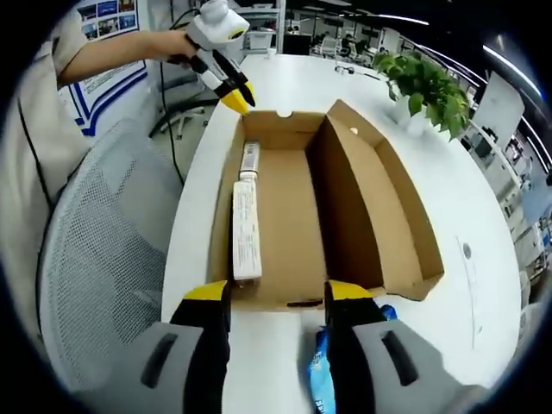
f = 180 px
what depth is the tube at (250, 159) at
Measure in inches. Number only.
11.6
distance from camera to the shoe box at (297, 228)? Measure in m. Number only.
0.259
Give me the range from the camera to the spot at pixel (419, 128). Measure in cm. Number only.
44.7
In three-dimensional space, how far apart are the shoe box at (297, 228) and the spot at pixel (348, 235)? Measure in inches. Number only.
3.0
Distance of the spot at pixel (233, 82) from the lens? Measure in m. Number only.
0.249
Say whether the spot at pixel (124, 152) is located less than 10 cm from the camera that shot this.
Nope
